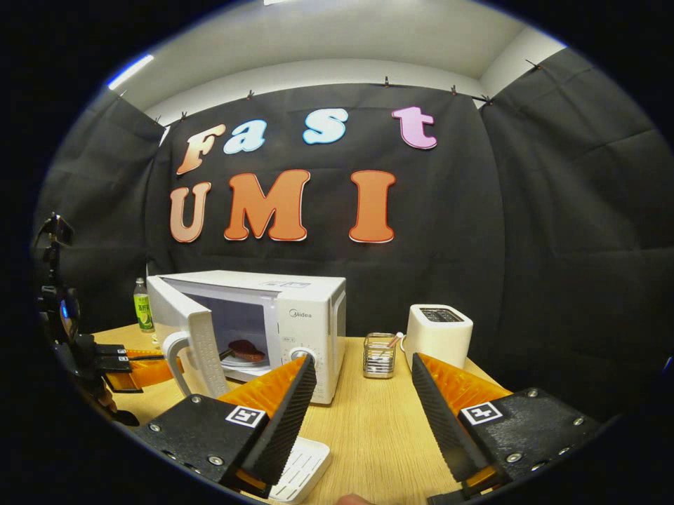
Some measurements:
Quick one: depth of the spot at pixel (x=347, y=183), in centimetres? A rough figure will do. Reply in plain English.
It's 79 centimetres away.
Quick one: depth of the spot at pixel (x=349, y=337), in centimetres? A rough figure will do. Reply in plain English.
It's 77 centimetres away.
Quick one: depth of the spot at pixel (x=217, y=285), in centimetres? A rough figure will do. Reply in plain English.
It's 37 centimetres away.
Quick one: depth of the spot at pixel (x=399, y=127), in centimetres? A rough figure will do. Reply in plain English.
It's 78 centimetres away.
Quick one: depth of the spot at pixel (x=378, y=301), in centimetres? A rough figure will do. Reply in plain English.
It's 76 centimetres away.
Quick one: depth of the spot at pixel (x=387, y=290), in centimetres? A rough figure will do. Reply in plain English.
It's 76 centimetres away.
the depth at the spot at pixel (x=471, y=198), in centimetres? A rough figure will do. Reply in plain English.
It's 74 centimetres away.
